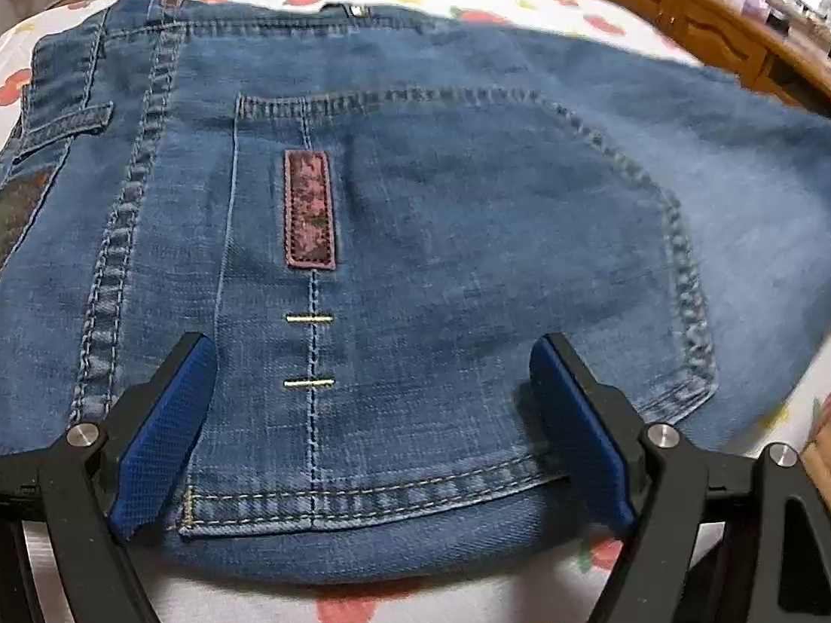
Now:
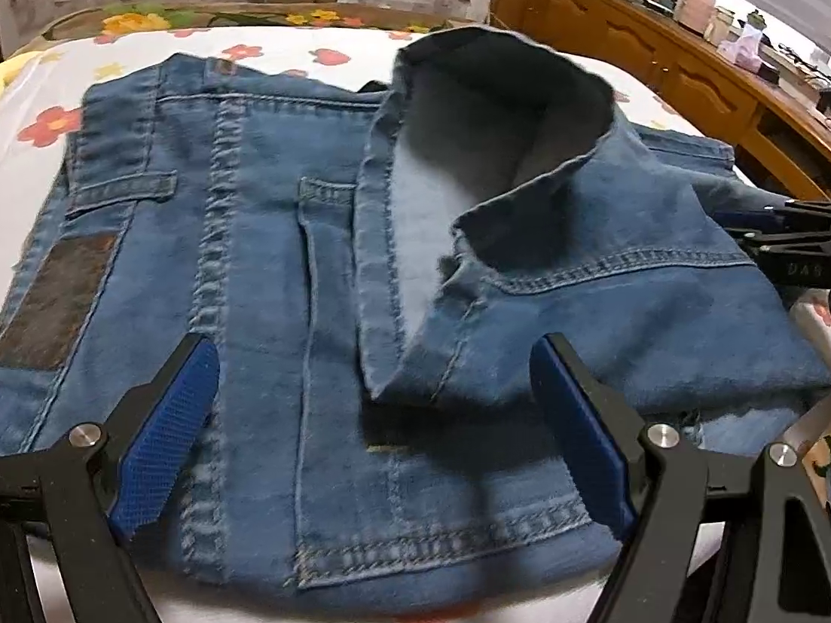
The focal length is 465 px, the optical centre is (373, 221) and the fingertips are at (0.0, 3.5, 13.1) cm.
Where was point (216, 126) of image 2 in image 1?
[154, 55]
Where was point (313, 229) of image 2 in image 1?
[241, 143]
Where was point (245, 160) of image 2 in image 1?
[181, 82]
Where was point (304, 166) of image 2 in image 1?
[243, 85]
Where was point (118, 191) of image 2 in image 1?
[59, 129]
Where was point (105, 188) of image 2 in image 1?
[48, 129]
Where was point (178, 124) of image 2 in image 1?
[119, 58]
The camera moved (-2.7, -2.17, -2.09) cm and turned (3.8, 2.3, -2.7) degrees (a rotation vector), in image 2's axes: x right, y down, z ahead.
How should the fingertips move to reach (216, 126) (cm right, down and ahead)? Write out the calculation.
Match in image 1: (154, 55)
Lens distortion: too large to triangulate
Depth ≈ 19.8 cm
Right of the camera ≈ -7.1 cm
Down from the camera ≈ -4.3 cm
From the fingertips = (right, down, depth) - fingertips = (-7.1, -4.3, 19.8) - (0.0, 3.5, 13.1) = (-7.1, -7.8, 6.7) cm
Between the fingers? no
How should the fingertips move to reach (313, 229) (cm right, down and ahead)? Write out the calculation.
Match in image 1: (241, 143)
Lens distortion: small
Without the rotation = (241, 143) rotated by (-3.8, -2.3, 2.7) degrees = (225, 167)
Shift in x = 225 - 313 = -88 px
Pixels from centre = 225 - 373 = -148 px
Depth = (focal length × move right - pixels from centre × move ahead) / shift = (465 × (-2.7) - (-148) × (-2.09)) / (-88) = (-1255.5 - 309.32) / (-88) = -1564.82 / (-88) = 17.8 cm
Right of the camera = (x - centre x) × depth / focal length = (313 - 373) × 17.8 / 465 = -2.3 cm
Down from the camera = (y - centre y) × depth / focal length = (229 - 221) × 17.8 / 465 = 0.3 cm
From the fingertips = (right, down, depth) - fingertips = (-2.3, 0.3, 17.8) - (0.0, 3.5, 13.1) = (-2.3, -3.2, 4.7) cm
Between the fingers? no
